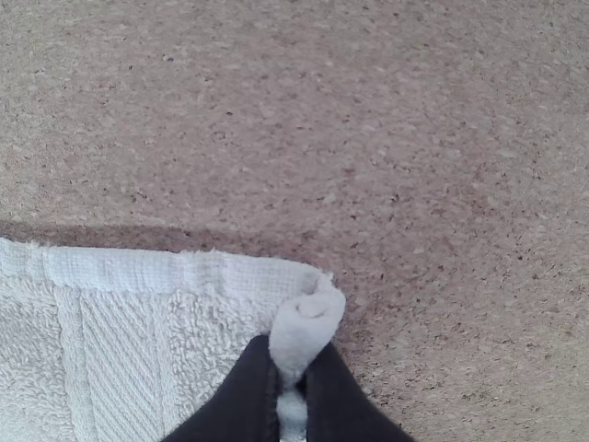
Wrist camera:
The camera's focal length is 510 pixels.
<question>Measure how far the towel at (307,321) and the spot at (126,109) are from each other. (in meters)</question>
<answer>Approximately 0.055 m.</answer>
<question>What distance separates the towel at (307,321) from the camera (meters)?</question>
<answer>Roughly 0.092 m.</answer>
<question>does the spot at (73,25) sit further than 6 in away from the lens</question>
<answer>Nope.</answer>
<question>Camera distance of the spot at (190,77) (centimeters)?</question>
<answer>9.2 cm or so.</answer>
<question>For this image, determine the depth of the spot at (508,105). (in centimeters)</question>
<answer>The spot at (508,105) sits about 9.2 cm away.</answer>
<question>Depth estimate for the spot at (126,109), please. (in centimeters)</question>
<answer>Estimated at 9.3 cm.</answer>
